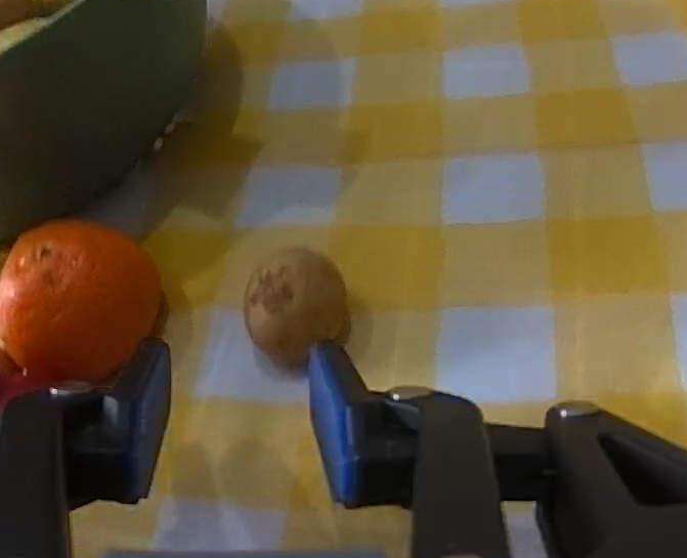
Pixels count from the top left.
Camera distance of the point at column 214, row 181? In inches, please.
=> 10 in.
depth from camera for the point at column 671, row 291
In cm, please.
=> 19 cm.
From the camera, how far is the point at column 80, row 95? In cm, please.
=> 19 cm.
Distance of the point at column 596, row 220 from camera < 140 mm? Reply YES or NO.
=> NO.
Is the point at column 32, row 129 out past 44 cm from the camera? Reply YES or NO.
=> NO.
